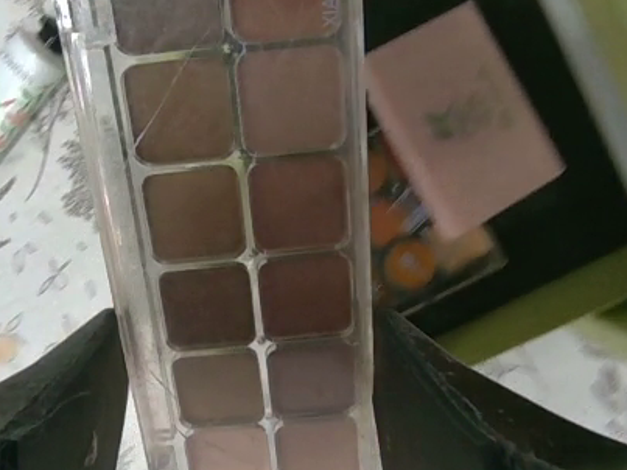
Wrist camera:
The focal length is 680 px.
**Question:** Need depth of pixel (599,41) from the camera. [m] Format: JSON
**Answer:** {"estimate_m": 0.14}

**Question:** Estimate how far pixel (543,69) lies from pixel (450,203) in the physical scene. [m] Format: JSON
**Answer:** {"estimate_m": 0.07}

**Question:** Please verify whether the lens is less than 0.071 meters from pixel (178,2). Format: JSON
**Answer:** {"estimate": false}

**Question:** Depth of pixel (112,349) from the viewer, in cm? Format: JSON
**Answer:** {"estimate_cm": 12}

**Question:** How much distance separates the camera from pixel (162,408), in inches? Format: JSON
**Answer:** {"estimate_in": 6}

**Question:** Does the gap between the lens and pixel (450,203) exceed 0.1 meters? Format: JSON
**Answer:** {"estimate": true}

